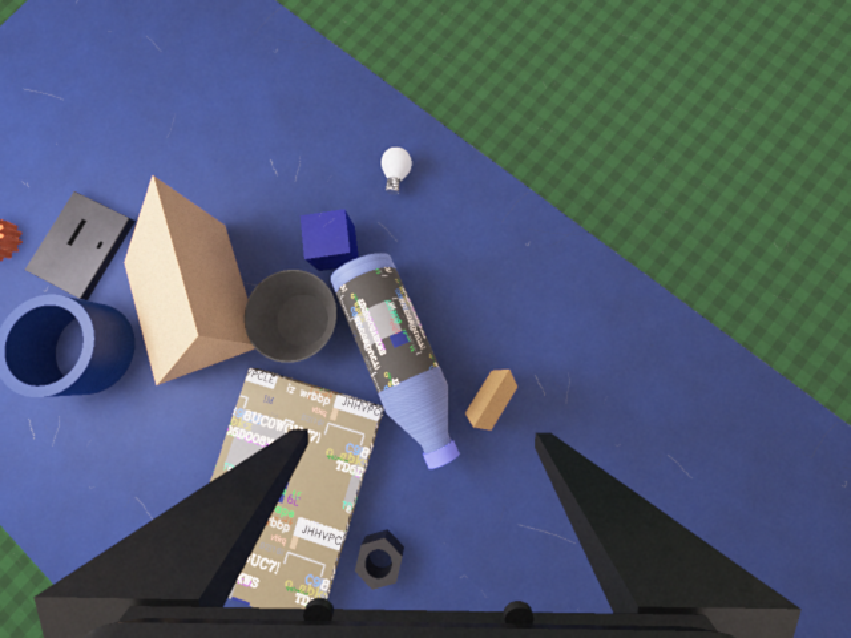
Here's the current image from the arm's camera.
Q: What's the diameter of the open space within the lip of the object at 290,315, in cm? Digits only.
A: 8.6
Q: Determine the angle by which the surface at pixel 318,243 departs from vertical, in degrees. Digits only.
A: 90
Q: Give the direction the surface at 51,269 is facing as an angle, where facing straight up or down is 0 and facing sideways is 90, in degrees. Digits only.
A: 0
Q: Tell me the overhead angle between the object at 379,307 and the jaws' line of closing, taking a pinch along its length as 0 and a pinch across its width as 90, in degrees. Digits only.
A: 65
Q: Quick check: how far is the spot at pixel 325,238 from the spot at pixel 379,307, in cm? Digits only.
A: 9.2
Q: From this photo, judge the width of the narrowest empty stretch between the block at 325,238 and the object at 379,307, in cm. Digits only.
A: 1.5
